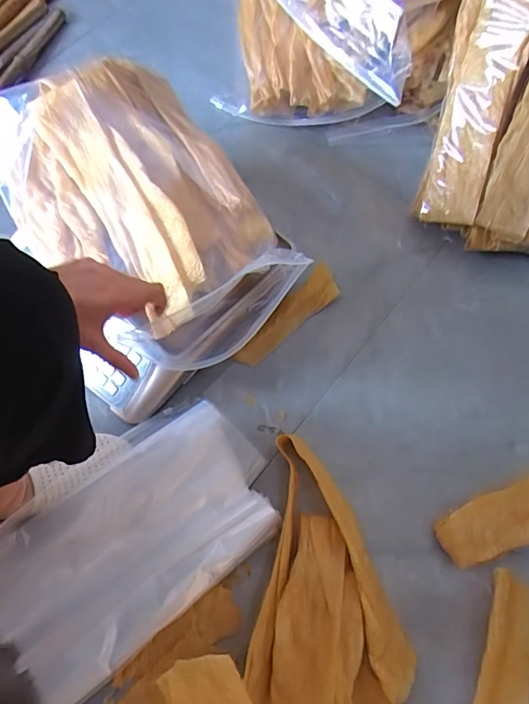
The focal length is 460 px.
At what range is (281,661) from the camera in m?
0.526

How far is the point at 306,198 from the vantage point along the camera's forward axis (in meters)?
0.966

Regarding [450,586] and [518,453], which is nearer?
[450,586]

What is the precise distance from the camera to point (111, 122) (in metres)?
0.585

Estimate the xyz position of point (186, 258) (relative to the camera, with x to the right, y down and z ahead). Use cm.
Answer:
(-9.1, -10.7, 52.9)

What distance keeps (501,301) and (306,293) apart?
32.6 cm

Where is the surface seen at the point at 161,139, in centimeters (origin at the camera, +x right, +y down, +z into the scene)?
(-13.4, -27.2, 59.7)

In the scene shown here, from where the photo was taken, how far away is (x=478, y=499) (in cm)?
63.4

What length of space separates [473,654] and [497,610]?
0.062 metres

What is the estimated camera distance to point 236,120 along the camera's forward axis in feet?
2.785

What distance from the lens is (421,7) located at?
2.339 ft

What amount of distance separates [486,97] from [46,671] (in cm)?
93.5

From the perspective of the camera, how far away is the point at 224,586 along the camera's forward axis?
574 millimetres

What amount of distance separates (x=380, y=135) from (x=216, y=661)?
853 mm

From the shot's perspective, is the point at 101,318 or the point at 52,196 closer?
the point at 101,318

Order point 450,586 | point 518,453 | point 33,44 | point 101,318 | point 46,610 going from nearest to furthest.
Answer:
1. point 101,318
2. point 46,610
3. point 450,586
4. point 518,453
5. point 33,44

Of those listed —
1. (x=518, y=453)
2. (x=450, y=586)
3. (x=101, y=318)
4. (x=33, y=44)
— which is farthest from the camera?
(x=33, y=44)

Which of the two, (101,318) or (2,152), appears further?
(2,152)

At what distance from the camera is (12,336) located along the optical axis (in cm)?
27.9

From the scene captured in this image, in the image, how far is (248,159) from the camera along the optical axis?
906mm

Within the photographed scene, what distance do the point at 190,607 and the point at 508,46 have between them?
2.755 ft

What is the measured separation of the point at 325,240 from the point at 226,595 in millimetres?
732

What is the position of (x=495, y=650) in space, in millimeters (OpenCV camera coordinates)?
(284, 370, 561)
